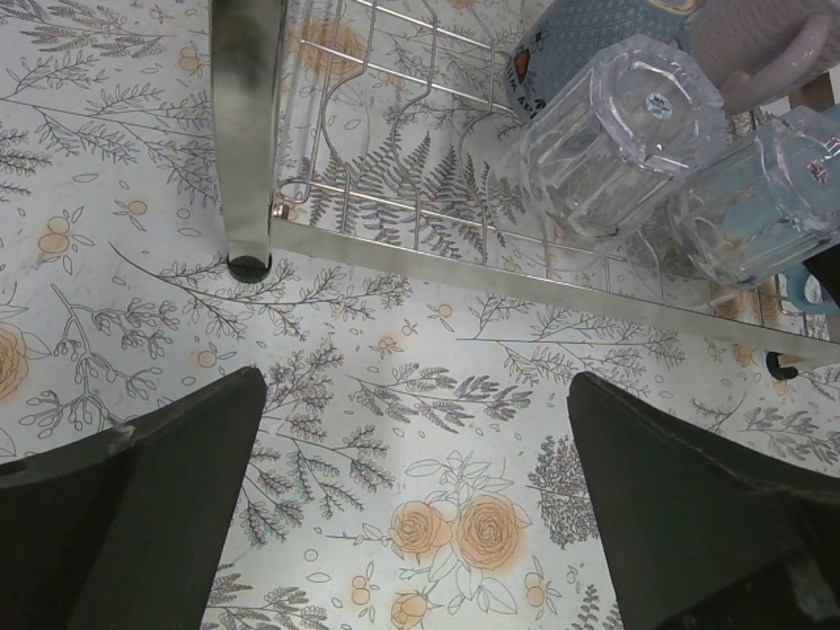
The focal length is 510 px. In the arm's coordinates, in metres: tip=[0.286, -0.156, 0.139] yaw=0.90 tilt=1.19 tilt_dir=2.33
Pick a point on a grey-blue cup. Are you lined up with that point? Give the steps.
Grey-blue cup: at (572, 29)
Spot straight below the gripper: (332, 426)
Error right in the picture ≈ 0.091 m
Error up in the picture ≈ 0.187 m
Picture right, in the arm's axes = (cos(yaw), sin(yaw)) = (cos(0.90), sin(0.90)) = (0.622, 0.783)
Picture up, in the arm's axes = (-sin(yaw), cos(yaw)) = (-0.783, 0.622)
Move = error right * picture right + error up * picture up = 0.091 * (0.622, 0.783) + 0.187 * (-0.783, 0.622) = (-0.090, 0.188) m
Target = tip + move = (0.286, -0.156) + (-0.090, 0.188) = (0.196, 0.032) m
Length of the move = sqrt((-0.090)^2 + 0.188^2) = 0.208 m
Lined up (within 0.02 m)? 0.208 >= 0.02, so no
